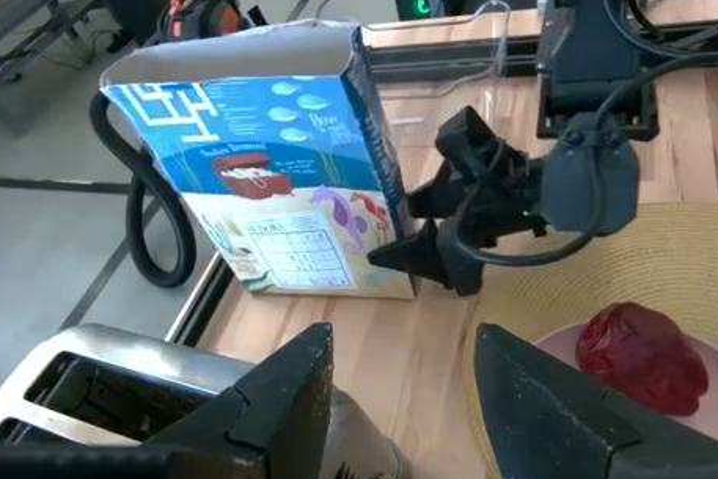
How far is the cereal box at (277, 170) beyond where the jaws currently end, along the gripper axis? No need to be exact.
0.31 m
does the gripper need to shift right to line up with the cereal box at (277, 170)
Nope
